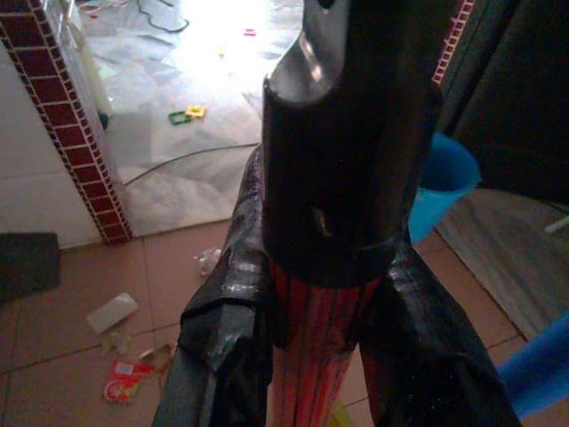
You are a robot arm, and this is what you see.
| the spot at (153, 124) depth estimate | 51.6 in |
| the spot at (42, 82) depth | 24.1 in |
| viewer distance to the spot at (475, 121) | 41.2 in |
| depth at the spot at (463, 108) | 41.0 in |
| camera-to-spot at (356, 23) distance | 3.3 in |
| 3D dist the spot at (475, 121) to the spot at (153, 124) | 41.9 in |
